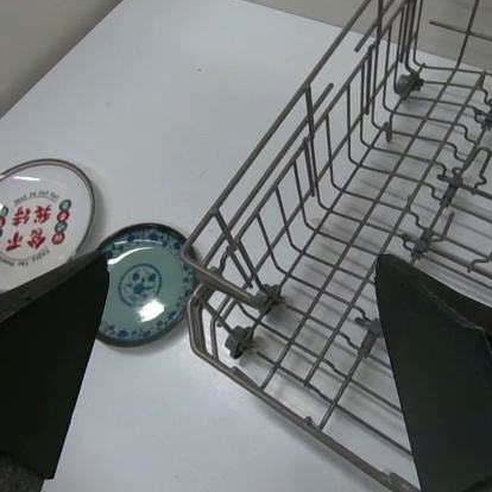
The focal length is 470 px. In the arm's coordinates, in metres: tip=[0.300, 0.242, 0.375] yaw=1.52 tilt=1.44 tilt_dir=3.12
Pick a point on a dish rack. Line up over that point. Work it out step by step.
Dish rack: pixel (437, 195)
Going straight down, the gripper lands at: (322, 417)
Gap right in the picture ≈ 0.142 m
Gap up in the picture ≈ 0.217 m
Picture right, in the arm's axes = (cos(yaw), sin(yaw)) = (cos(1.52), sin(1.52)) = (0.051, 0.999)
Picture up, in the arm's axes = (-sin(yaw), cos(yaw)) = (-0.999, 0.051)
Move = gap right × picture right + gap up × picture up = 0.142 × (0.051, 0.999) + 0.217 × (-0.999, 0.051) = (-0.210, 0.153) m
New position = tip + move = (0.300, 0.242) + (-0.210, 0.153) = (0.090, 0.395) m
Distance to move = √((-0.210)² + 0.153²) = 0.260 m
Lined up to begin with (within 0.02 m)? 0.260 ≥ 0.02, so no
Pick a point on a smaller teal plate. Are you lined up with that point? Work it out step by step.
Smaller teal plate: pixel (143, 282)
Going straight down, the gripper lands at: (322, 417)
Gap right in the picture ≈ -0.201 m
Gap up in the picture ≈ 0.150 m
Picture right, in the arm's axes = (cos(yaw), sin(yaw)) = (cos(1.52), sin(1.52)) = (0.051, 0.999)
Picture up, in the arm's axes = (-sin(yaw), cos(yaw)) = (-0.999, 0.051)
Move = gap right × picture right + gap up × picture up = -0.201 × (0.051, 0.999) + 0.150 × (-0.999, 0.051) = (-0.160, -0.193) m
New position = tip + move = (0.300, 0.242) + (-0.160, -0.193) = (0.140, 0.049) m
Distance to move = √((-0.160)² + (-0.193)²) = 0.251 m
Lined up (within 0.02 m)? 0.251 ≥ 0.02, so no
